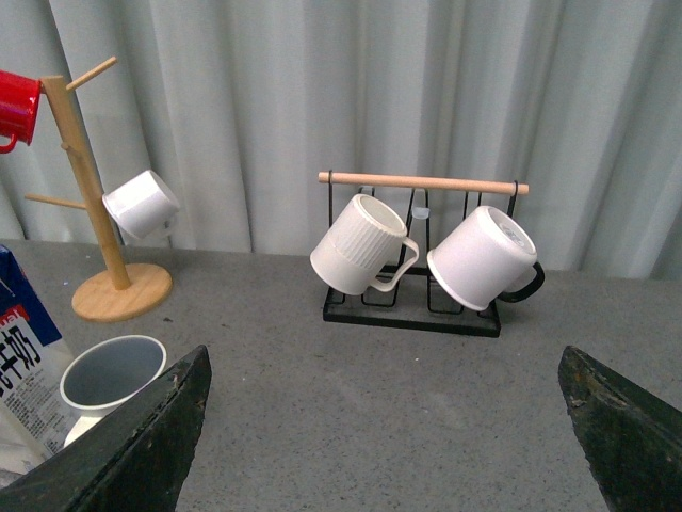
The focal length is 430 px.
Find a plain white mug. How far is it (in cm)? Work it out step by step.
Pixel: (482, 257)
Edges: (454, 297), (525, 232)
Span in the image = √((525 − 454)² + (297 − 232)²) = 96 px
True span ≈ 10.9 cm
Depth = focal length × true span / span in the image = 430 × 10.9 / 96 = 48.8 cm
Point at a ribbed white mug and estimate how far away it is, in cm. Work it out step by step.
Pixel: (361, 245)
Edges: (336, 290), (396, 213)
Span in the image = √((396 − 336)² + (290 − 213)²) = 98 px
True span ≈ 11.6 cm
Depth = focal length × true span / span in the image = 430 × 11.6 / 98 = 50.9 cm
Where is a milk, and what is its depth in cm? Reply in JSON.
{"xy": [21, 364], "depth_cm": 32.3}
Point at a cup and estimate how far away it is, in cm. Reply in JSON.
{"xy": [108, 378], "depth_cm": 38.2}
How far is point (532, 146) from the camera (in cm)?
61.7
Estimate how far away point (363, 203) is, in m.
0.494
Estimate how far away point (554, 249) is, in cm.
66.7
